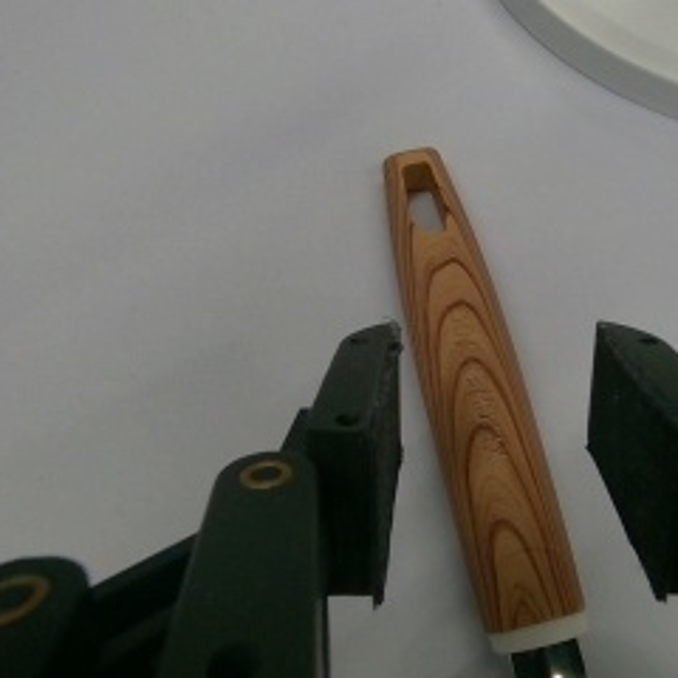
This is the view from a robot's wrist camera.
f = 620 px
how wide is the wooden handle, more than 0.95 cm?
yes
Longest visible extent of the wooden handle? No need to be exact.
12 cm
